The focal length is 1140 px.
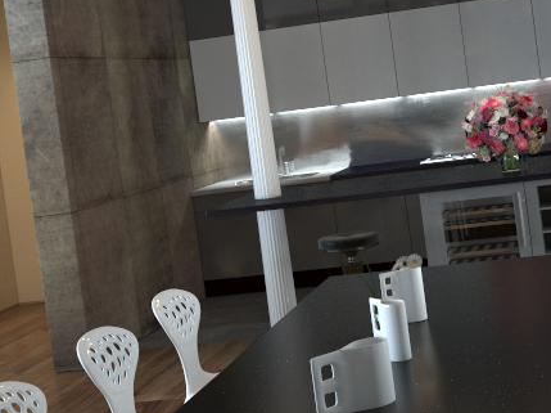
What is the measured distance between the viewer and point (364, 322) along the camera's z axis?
4.15 meters

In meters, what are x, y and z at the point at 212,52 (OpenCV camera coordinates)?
(-0.55, -1.34, 9.92)

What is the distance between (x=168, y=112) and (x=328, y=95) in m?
1.37

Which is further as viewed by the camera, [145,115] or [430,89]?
[430,89]

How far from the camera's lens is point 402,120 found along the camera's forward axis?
9932mm

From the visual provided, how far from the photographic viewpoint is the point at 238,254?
9643 mm

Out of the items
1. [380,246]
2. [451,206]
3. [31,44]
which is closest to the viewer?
[451,206]

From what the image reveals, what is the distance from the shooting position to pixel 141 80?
8871mm

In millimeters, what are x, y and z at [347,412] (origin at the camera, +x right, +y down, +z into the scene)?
(190, 535, 3021)

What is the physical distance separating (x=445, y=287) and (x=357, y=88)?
205 inches

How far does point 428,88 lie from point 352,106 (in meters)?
0.83

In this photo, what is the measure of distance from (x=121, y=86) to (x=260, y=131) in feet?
4.72

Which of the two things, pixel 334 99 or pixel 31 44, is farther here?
pixel 334 99

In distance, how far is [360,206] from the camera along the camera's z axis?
933cm

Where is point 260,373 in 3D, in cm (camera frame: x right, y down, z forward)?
(-4, 52, 361)

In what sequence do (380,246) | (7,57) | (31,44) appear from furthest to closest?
1. (7,57)
2. (380,246)
3. (31,44)

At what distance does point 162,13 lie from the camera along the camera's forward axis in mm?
9446

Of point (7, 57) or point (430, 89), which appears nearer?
point (430, 89)

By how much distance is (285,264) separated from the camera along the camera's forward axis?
7.64 m

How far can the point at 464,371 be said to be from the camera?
3.27 meters

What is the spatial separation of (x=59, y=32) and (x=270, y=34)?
8.59 ft

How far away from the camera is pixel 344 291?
4849mm

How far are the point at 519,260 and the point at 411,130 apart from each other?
5.02 metres
